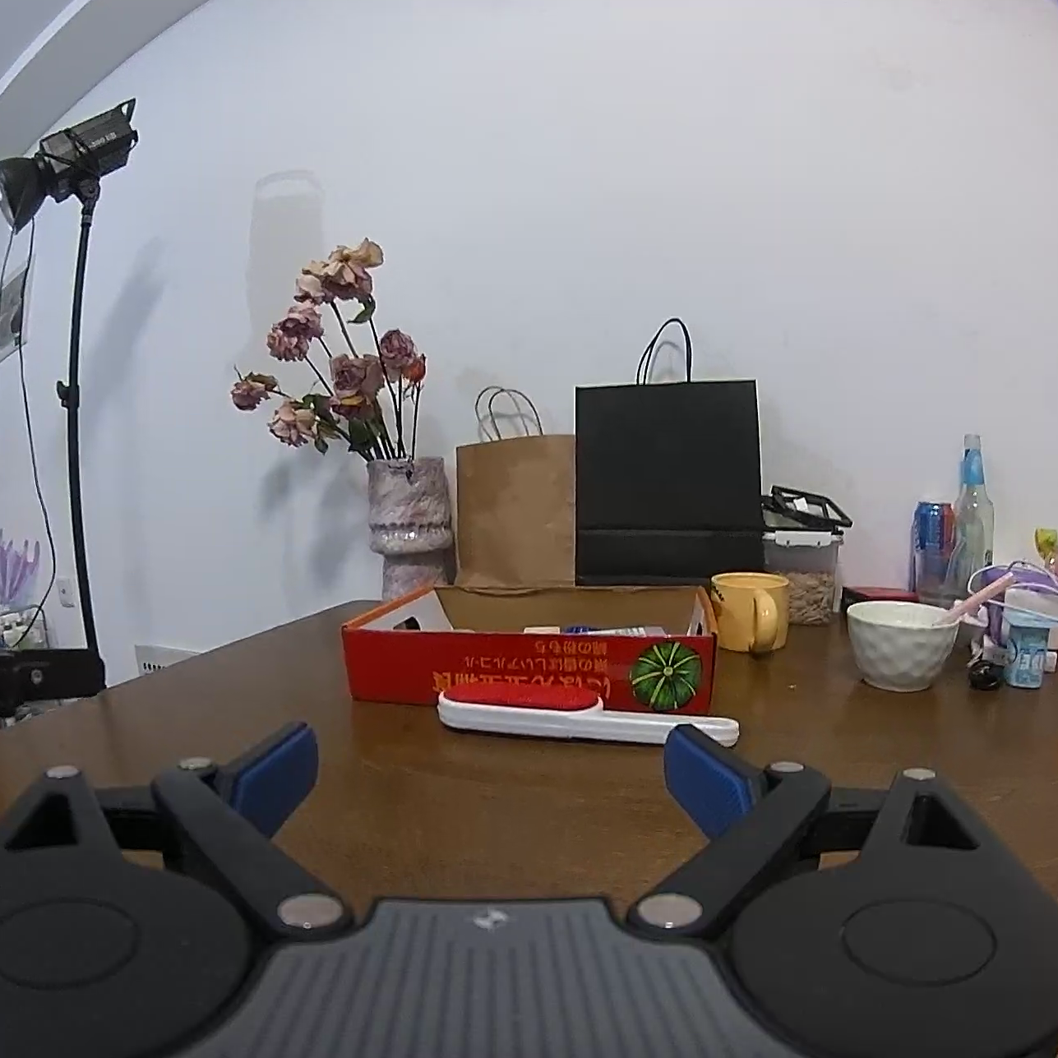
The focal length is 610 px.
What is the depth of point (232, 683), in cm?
61.3
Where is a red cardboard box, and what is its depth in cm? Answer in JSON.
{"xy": [425, 641], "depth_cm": 51.9}
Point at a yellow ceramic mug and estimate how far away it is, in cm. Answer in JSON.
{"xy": [749, 601], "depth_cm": 62.7}
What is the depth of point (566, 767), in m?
0.404
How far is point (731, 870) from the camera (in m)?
0.063
